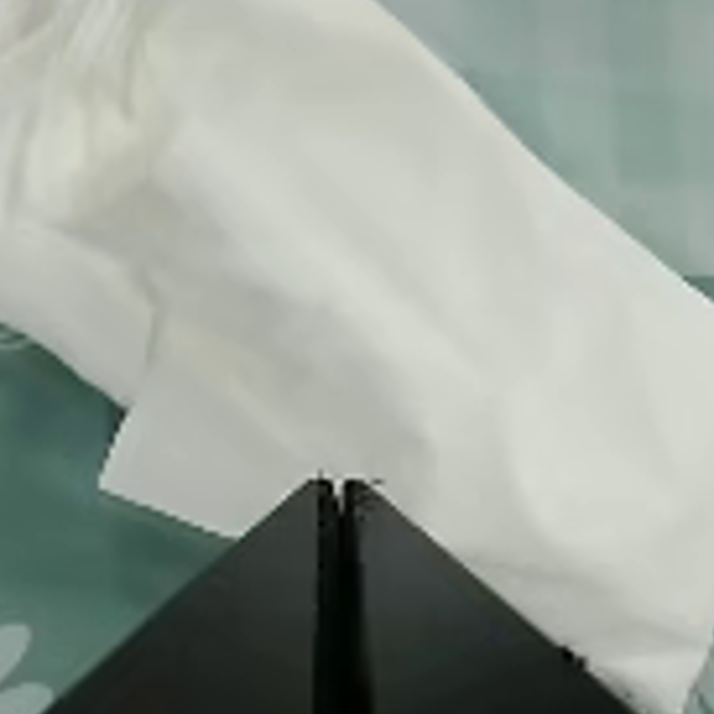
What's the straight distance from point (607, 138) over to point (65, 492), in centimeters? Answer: About 26.1 cm.
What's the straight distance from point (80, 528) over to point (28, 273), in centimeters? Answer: About 7.5 cm.
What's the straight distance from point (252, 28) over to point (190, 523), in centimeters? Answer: About 15.3 cm.
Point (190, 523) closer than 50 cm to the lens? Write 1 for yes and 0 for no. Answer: 1
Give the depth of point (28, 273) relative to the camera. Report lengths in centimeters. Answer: About 34.5 cm.
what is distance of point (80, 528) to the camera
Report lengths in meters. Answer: About 0.362 m.
